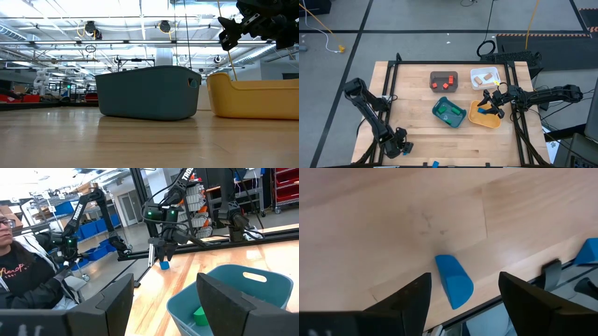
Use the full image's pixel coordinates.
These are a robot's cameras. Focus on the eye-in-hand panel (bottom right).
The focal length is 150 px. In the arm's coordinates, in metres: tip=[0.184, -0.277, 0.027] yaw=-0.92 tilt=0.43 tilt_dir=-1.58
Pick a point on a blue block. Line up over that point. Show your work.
Blue block: at (454, 286)
Going straight down, the gripper lands at: (459, 272)
Offset right in the image ≈ -0.006 m
Offset up in the image ≈ -0.011 m
Image right, in the arm's axes = (cos(yaw), sin(yaw)) = (cos(-0.92), sin(-0.92)) = (0.606, -0.796)
Image up, in the arm's axes = (-sin(yaw), cos(yaw)) = (0.796, 0.606)
Move = offset right × image right + offset up × image up = -0.006 × (0.606, -0.796) + (-0.011) × (0.796, 0.606) = (-0.012, -0.002) m
Goal = tip + move = (0.184, -0.277) + (-0.012, -0.002) = (0.172, -0.279) m
Length of the move = √((-0.012)² + (-0.002)²) = 0.012 m
Lined up already (within 0.02 m)? 0.012 < 0.02, so yes
